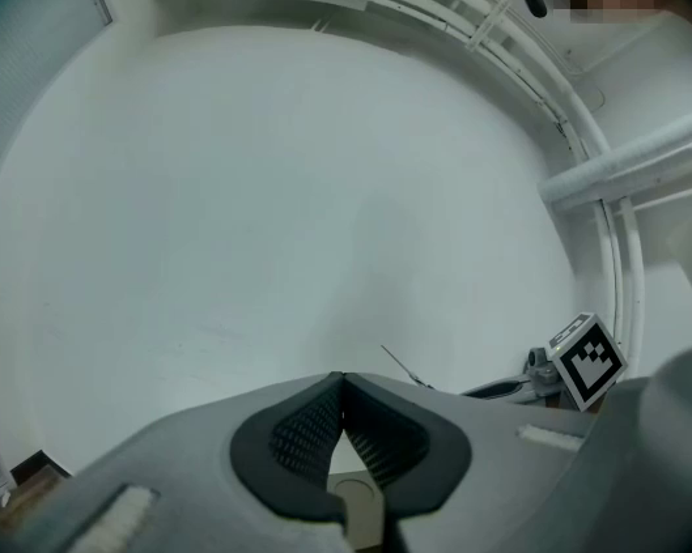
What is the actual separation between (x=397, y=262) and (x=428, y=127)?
65.2 centimetres

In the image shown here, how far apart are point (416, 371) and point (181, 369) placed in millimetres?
702

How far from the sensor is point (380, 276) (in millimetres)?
579

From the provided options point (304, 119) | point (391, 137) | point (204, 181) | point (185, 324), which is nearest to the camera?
point (185, 324)

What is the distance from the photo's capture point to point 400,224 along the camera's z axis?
0.615 meters

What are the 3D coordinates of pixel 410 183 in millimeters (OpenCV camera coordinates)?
(226, -326, 644)

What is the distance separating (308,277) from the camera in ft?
1.725

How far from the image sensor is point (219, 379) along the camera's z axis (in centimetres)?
43.7

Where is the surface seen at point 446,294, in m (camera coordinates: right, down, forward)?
(0.345, 0.062, 0.637)

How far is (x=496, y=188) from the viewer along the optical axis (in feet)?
2.588

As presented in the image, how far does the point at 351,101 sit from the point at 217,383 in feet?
3.502

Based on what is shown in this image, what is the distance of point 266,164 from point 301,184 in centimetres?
13.0

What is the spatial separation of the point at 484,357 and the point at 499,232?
0.541m

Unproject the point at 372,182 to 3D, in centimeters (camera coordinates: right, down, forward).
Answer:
(8.6, -30.6, 60.6)

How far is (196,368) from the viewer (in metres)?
0.424

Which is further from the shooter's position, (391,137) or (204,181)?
(391,137)

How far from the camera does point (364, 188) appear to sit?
596 millimetres

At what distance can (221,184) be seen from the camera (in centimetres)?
48.5

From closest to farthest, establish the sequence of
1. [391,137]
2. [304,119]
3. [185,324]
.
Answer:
[185,324] → [304,119] → [391,137]

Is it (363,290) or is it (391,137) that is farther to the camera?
(391,137)

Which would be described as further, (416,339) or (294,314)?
(416,339)

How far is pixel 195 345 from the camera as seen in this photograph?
43.0cm

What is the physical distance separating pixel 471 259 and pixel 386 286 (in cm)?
38.5
